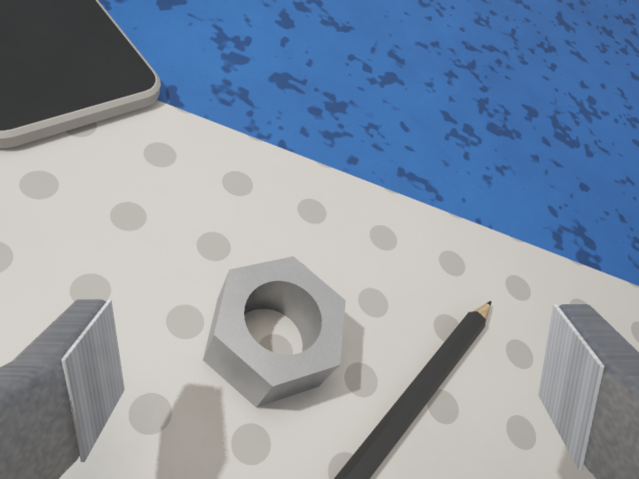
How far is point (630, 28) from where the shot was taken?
412 mm

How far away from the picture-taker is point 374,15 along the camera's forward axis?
0.32 meters

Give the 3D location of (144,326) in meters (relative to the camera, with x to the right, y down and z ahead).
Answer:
(-0.055, 0.027, 0.180)

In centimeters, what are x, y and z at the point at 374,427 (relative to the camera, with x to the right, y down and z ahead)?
(1.8, 6.0, 18.2)

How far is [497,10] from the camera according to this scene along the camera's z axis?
36.3 cm

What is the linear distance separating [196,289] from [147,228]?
0.093 feet

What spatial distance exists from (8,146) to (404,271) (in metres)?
0.15

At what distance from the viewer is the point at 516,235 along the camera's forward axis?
258mm

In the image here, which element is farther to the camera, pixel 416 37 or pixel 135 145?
pixel 416 37

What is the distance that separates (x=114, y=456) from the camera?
15.8 centimetres

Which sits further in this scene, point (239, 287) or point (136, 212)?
point (136, 212)

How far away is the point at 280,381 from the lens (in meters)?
0.16

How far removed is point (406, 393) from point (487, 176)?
0.415ft

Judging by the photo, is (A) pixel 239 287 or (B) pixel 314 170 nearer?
(A) pixel 239 287

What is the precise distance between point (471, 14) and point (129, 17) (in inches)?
8.06

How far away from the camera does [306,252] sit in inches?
8.48

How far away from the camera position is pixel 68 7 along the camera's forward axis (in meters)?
0.23
